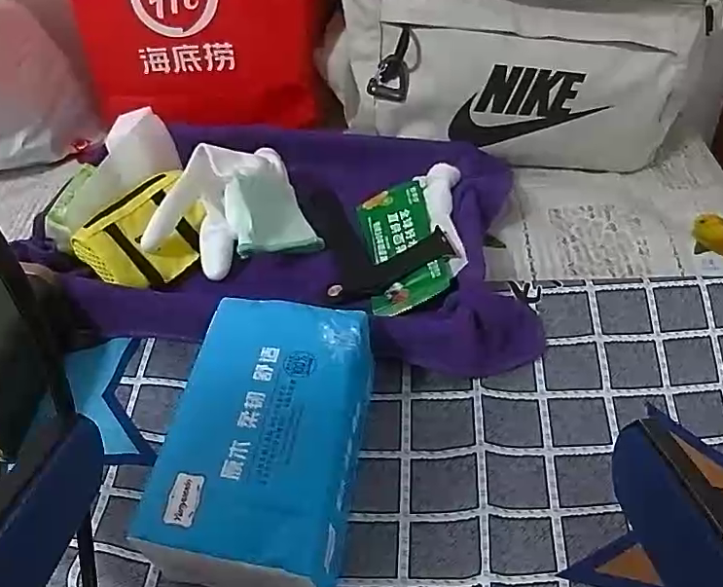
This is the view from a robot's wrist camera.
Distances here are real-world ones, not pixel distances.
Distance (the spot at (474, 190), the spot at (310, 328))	7.4 inches
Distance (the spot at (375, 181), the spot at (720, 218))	12.5 inches
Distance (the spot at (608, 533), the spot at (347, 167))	13.9 inches
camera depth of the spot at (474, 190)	17.3 inches
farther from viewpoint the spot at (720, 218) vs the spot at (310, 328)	The spot at (720, 218)
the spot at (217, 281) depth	16.6 inches
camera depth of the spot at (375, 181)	19.4 inches
